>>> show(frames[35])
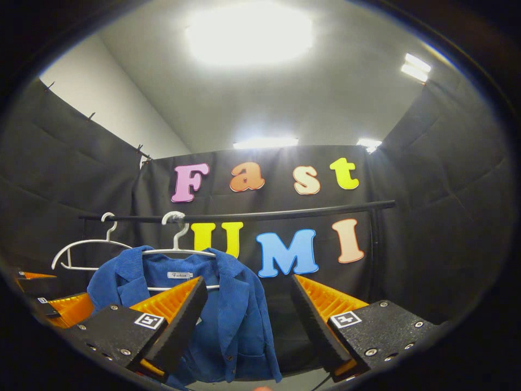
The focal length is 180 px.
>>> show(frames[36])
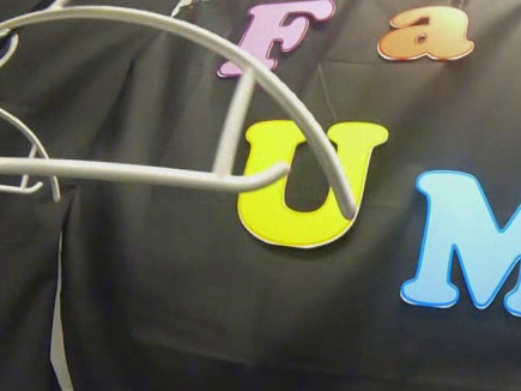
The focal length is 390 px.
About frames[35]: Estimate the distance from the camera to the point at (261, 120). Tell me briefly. About 255.5 cm.
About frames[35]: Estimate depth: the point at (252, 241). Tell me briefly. 95.9 cm, roughly.
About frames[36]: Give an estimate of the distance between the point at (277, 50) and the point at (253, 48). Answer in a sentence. The distance is about 7.7 cm.
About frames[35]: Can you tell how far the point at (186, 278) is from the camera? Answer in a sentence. I'd say 31.1 cm.
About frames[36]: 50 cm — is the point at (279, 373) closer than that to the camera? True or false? false
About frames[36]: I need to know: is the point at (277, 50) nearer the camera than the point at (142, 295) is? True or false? false
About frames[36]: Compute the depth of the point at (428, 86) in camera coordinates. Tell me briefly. Maybe 75.3 cm.
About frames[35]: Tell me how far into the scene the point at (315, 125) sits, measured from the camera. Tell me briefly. 261.8 cm from the camera.
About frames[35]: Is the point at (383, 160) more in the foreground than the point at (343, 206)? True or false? false
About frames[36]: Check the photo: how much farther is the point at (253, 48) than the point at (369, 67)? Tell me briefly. Roughly 16.2 cm.
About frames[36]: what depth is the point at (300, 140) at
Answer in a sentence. It's about 82.0 cm away.
